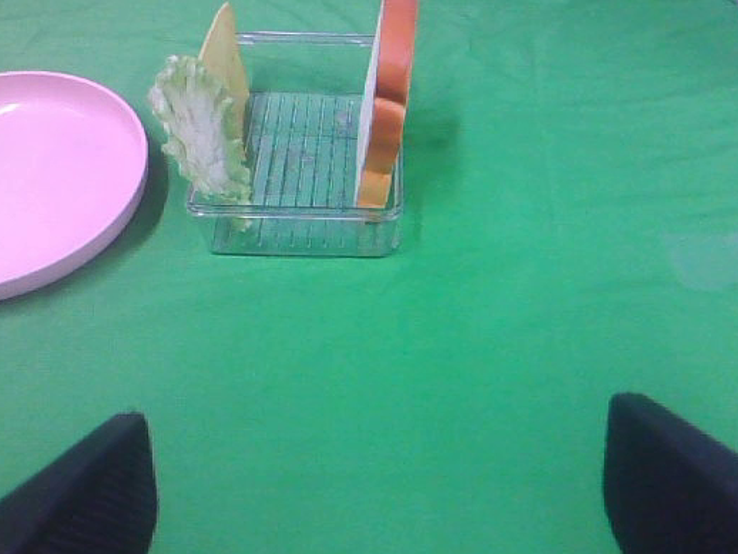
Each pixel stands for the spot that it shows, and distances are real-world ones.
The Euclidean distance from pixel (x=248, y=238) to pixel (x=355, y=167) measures 11 cm.
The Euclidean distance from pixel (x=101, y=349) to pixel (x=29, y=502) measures 35 cm.
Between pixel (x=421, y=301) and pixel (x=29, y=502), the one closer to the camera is pixel (x=29, y=502).
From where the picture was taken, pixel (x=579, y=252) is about 47 cm away.
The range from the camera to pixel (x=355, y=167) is 52 cm.
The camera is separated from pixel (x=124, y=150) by 51 cm.
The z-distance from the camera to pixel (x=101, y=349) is 41 cm.
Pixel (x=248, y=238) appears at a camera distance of 46 cm.
